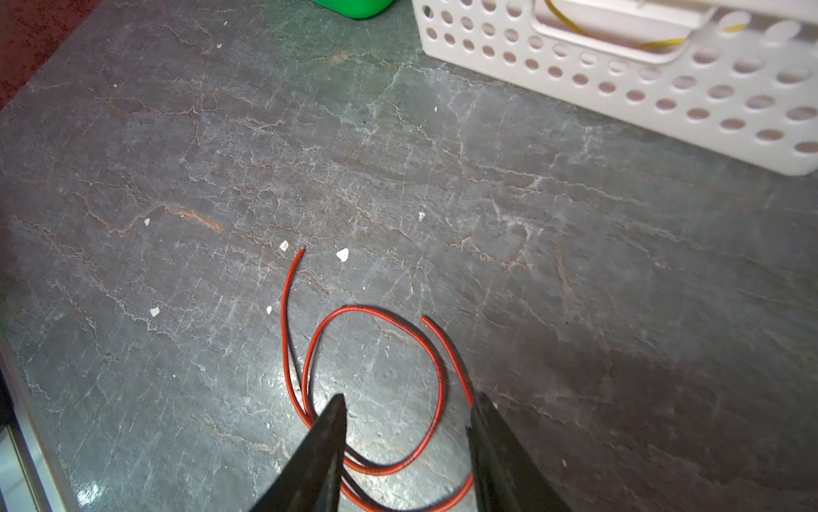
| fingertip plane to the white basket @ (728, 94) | 0.09 m |
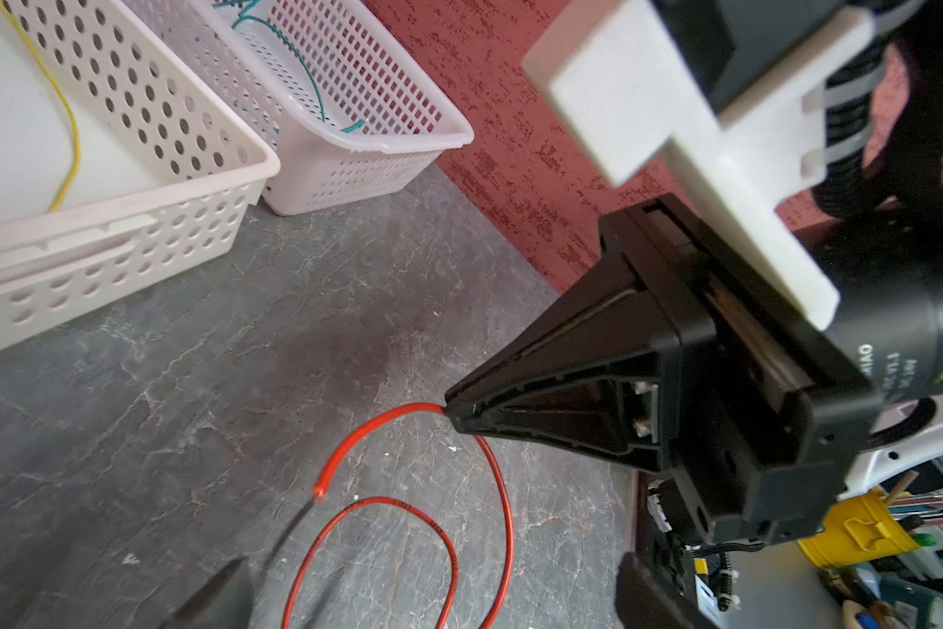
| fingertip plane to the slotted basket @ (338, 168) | 0.27 m |
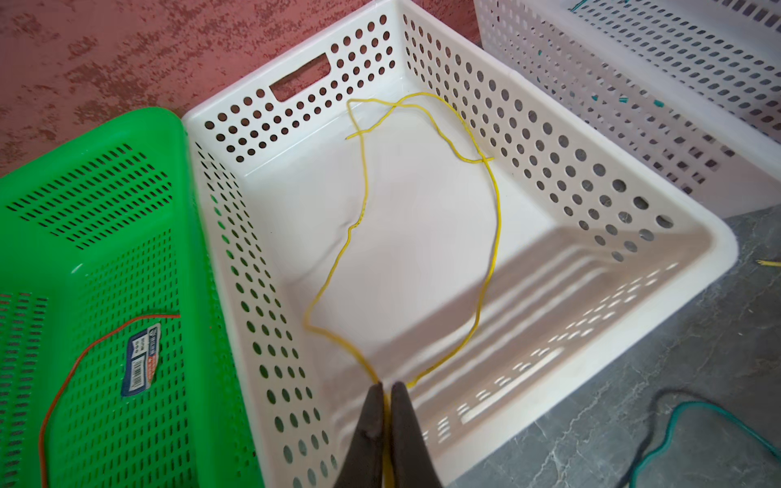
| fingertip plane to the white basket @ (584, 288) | 0.11 m |
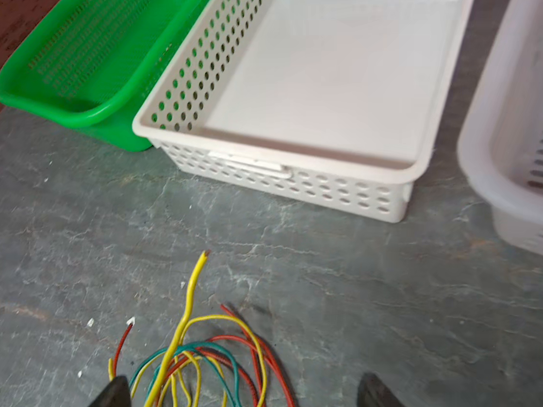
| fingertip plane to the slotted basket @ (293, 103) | 0.31 m |
